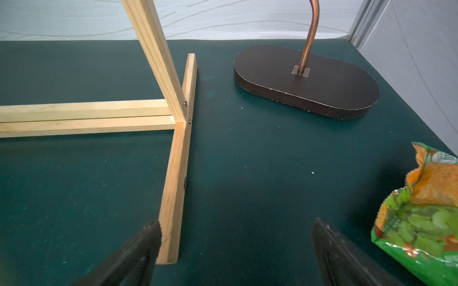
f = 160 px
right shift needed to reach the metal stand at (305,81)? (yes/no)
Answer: yes
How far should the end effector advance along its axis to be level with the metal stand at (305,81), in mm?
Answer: 199
